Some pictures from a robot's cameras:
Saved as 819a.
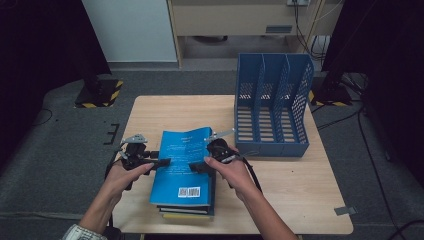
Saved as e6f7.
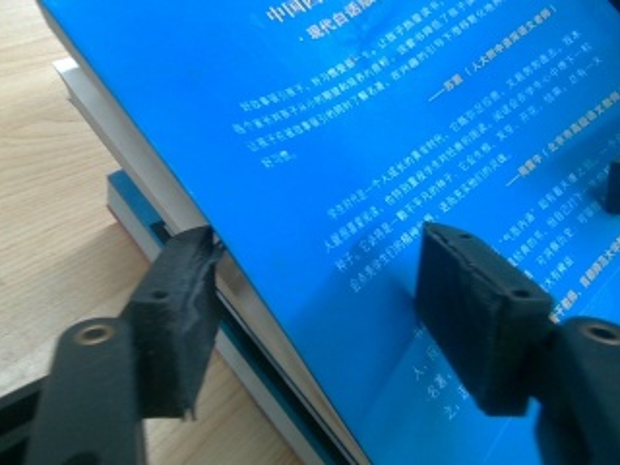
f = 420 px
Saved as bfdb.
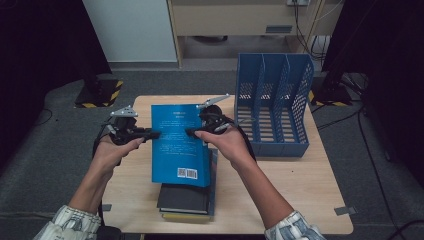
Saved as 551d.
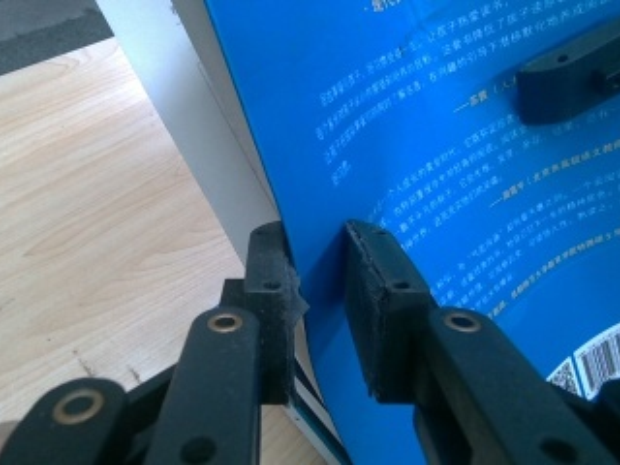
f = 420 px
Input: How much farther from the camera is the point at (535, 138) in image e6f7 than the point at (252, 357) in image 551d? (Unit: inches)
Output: 4.3 inches
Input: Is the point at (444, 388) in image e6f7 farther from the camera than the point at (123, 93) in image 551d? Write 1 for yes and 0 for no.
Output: 0
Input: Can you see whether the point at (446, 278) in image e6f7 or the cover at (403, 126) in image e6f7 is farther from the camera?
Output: the cover at (403, 126) in image e6f7
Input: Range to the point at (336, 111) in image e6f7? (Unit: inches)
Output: 5.6 inches
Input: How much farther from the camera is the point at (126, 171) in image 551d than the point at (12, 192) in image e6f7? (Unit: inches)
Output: 5.7 inches
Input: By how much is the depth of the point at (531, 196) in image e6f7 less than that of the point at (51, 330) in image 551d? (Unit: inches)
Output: 3.6 inches
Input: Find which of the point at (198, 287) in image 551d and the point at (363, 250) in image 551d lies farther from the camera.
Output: the point at (198, 287) in image 551d
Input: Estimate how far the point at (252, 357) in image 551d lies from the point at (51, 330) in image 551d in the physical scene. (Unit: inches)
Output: 9.9 inches
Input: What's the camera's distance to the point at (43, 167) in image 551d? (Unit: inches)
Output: 12.5 inches
